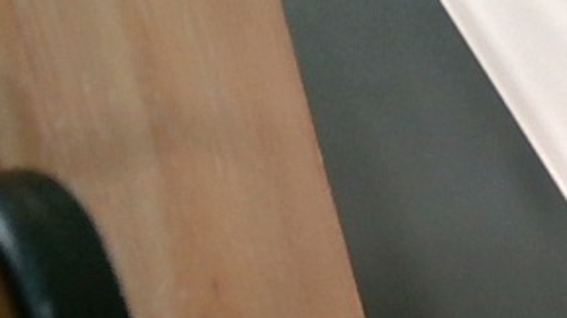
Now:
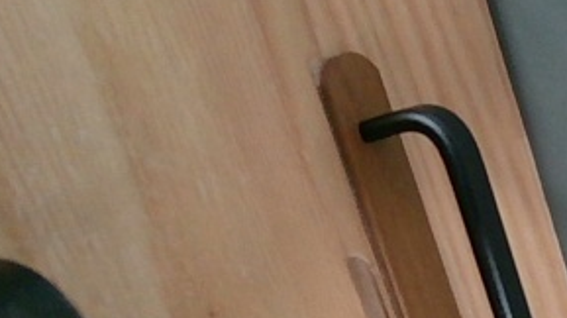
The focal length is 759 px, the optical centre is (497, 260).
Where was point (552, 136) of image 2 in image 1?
hidden
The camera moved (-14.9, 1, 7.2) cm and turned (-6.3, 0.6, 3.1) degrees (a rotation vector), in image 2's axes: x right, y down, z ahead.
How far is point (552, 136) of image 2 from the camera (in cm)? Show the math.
Same point in image 1: hidden, so can't triangulate
Depth ≈ 35.2 cm
